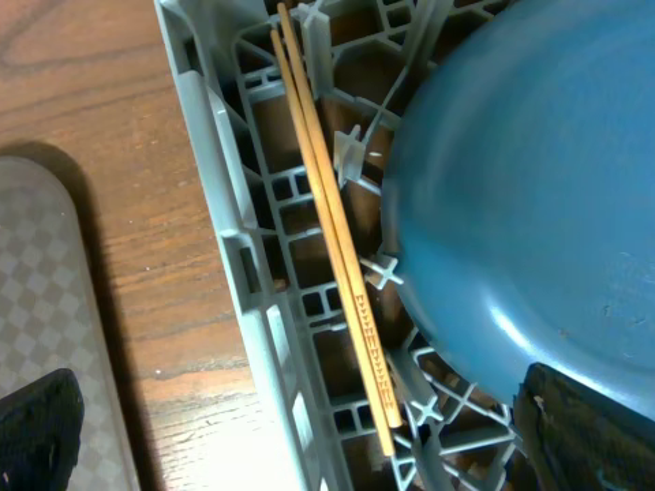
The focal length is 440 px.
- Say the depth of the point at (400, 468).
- 24.8 cm
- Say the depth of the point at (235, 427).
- 26.5 cm
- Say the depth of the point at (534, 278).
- 16.5 cm
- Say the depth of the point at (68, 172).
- 26.9 cm
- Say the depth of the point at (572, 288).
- 16.4 cm
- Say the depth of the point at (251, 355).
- 16.5 cm
